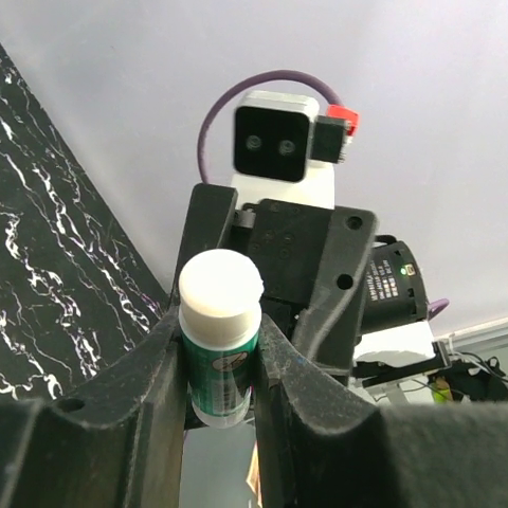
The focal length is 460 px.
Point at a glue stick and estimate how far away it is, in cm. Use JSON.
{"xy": [220, 283], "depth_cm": 9.5}
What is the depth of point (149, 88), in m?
0.76
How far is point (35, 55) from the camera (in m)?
0.77
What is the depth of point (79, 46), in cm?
74.7
